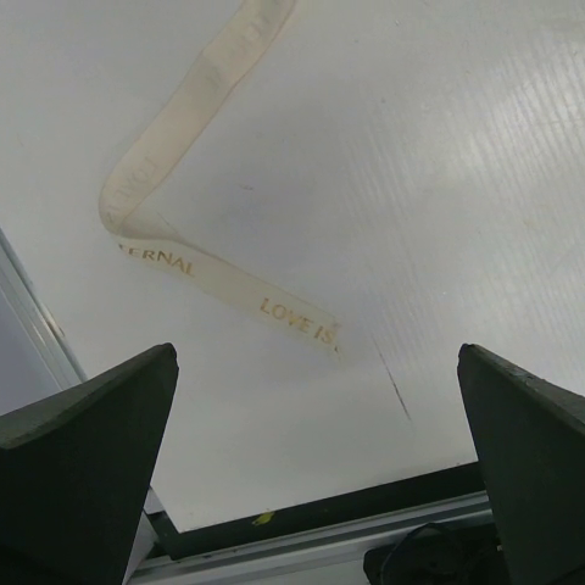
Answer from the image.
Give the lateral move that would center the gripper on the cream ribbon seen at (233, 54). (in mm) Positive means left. +46
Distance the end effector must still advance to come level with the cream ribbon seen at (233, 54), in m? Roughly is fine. 0.18
